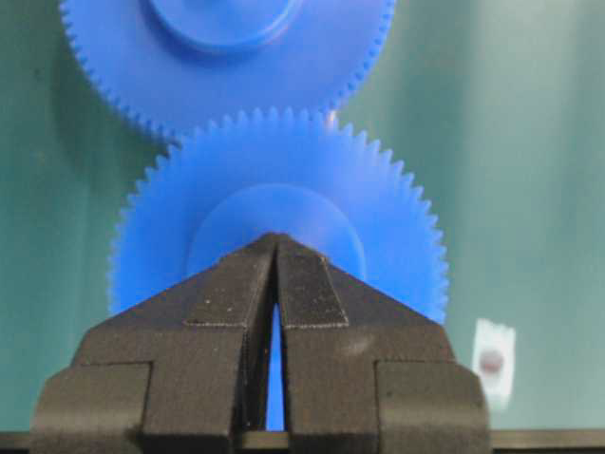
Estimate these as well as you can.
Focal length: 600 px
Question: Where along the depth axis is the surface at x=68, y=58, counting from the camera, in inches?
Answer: Roughly 11 in from the viewpoint.

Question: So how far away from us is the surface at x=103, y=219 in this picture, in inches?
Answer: About 11 in.

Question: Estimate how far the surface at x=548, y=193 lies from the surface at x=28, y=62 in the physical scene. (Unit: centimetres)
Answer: I get 25 cm.

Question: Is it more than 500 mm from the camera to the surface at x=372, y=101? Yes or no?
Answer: No

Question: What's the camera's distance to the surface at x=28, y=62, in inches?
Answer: 11 in from the camera.

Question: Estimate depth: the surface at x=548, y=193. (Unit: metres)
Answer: 0.27 m, roughly.

